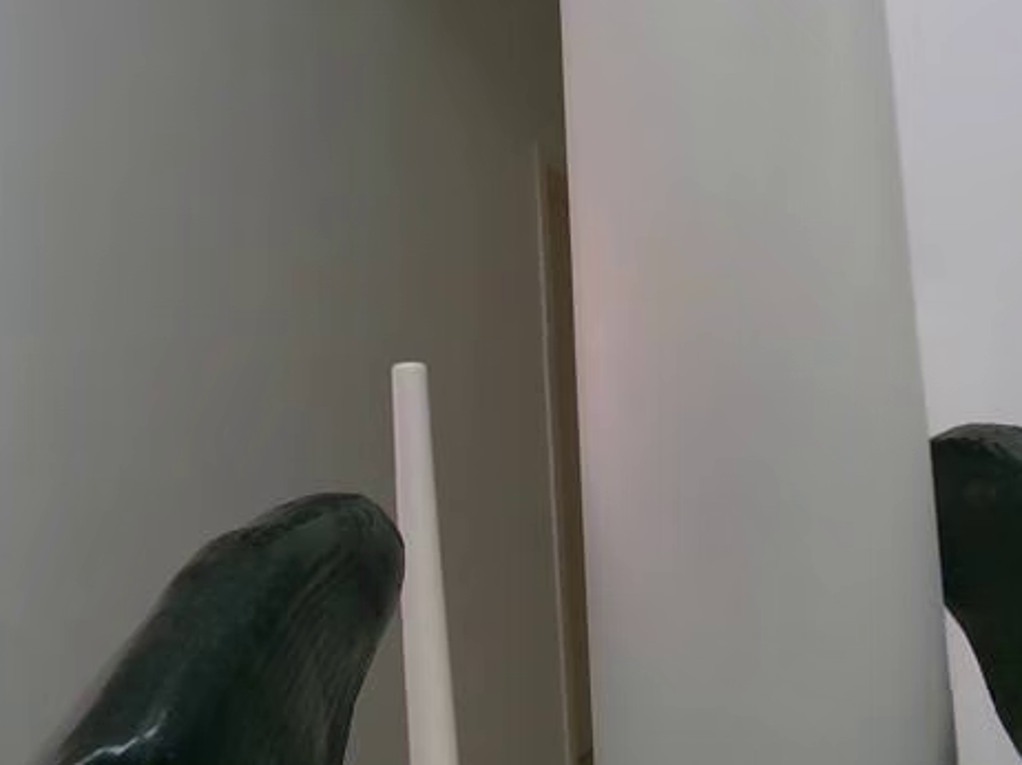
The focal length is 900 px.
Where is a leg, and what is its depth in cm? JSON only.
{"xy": [751, 467], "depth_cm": 8.1}
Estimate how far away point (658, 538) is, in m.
0.084
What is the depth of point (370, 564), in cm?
9.1
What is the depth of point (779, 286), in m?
0.082
